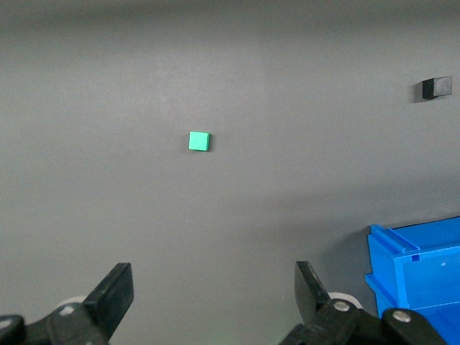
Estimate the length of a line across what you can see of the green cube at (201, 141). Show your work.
True size ≈ 3.8 cm
Edge pixels: (190, 140), (208, 142)
Apparent size = √((208 − 190)² + (142 − 140)²) = 18 px
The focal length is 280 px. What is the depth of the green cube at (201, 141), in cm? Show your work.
Depth = focal length × true size ÷ apparent size = 280 × 3.8 ÷ 18 = 59.1 cm
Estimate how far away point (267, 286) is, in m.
0.64
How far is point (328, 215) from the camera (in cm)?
61.0
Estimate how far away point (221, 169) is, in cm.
60.1
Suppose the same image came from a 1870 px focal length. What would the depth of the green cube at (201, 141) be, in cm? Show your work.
Depth = focal length × true size ÷ apparent size = 1870 × 3.8 ÷ 18 = 394.8 cm
